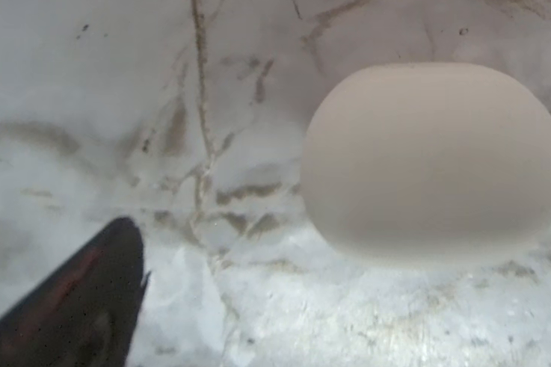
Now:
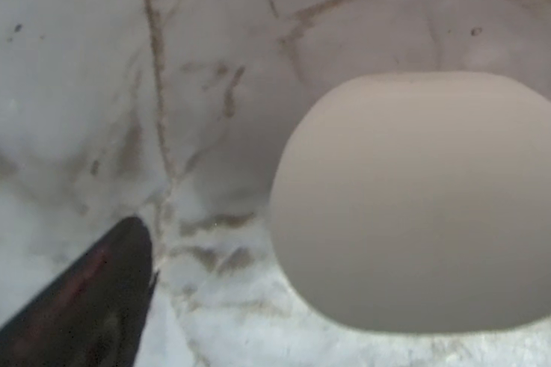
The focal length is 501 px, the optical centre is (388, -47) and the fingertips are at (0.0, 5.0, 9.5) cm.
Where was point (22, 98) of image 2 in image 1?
[86, 86]
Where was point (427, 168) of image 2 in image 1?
[426, 133]
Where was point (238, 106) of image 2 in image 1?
[267, 93]
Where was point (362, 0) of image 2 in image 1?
[370, 5]
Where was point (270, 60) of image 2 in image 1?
[294, 54]
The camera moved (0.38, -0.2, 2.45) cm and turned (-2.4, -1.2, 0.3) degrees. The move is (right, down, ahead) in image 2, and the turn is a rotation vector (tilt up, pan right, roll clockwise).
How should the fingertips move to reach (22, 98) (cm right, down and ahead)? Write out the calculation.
In image 1: (86, 86)
Lens distortion: small
Corrected for the turn = (86, 86) rotated by (2.4, 1.2, -0.3) degrees = (104, 64)
Shift in x = 104 - 22 = 82 px
Pixels from centre = 104 - 388 = -284 px
Depth = (focal length · move right - pixels from centre · move ahead) / shift = (501 · 0.38 - (-284) · 2.45) / 82 = (190.38 - (-695.8)) / 82 = 886.18 / 82 = 10.8 cm
Right of the camera ≈ -7.9 cm
Down from the camera ≈ 2.9 cm
Offset = (right, down, depth) - fingertips = (-7.9, 2.9, 10.8) - (0.0, 5.0, 9.5) = (-7.9, -2.1, 1.3) cm
Between the fingers? no
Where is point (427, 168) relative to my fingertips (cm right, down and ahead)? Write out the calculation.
In image 1: (426, 133)
Lens distortion: small
Corrected for the turn = (426, 133) rotated by (2.4, 1.2, -0.3) degrees = (437, 110)
Shift in y = 110 - 168 = -58 px
Pixels from centre = 110 - (-47) = 157 px
Depth = (focal length · move down - pixels from centre · move ahead) / shift = (501 · (-0.2) - 157 · 2.45) / (-58) = (-100.2 - 384.65) / (-58) = -484.85 / (-58) = 8.4 cm
Right of the camera ≈ 0.6 cm
Down from the camera ≈ 3.3 cm
Offset = (right, down, depth) - fingertips = (0.6, 3.3, 8.4) - (0.0, 5.0, 9.5) = (0.6, -1.7, -1.1) cm
Between the fingers? no
